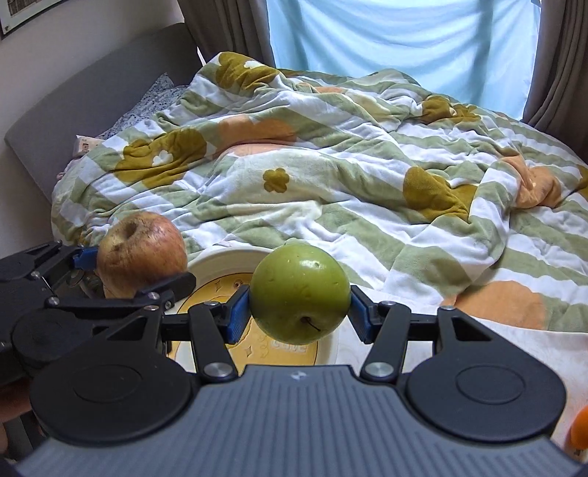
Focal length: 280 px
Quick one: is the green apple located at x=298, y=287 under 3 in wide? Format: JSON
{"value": true}

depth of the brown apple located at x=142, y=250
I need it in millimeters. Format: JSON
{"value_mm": 155}

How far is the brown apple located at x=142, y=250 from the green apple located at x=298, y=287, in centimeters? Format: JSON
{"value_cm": 10.8}

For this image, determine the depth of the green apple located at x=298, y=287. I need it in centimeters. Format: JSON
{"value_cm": 11.3}

